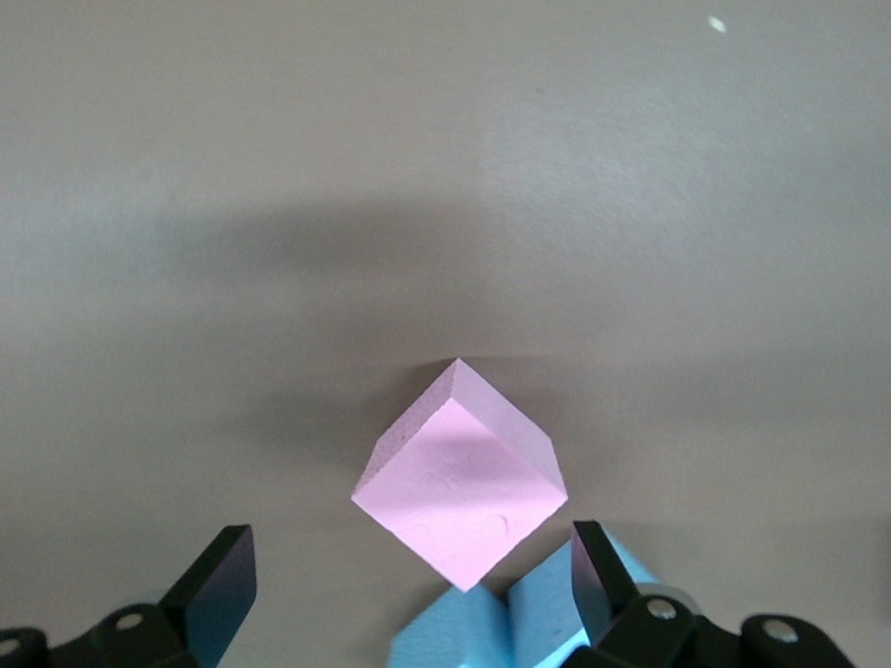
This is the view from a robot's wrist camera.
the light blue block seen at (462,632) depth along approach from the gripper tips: 8 centimetres
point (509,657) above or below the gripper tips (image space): below
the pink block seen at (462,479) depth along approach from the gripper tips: 5 centimetres
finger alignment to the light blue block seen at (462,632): 2 centimetres to the right, then 9 centimetres down
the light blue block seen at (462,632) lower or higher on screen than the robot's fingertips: lower
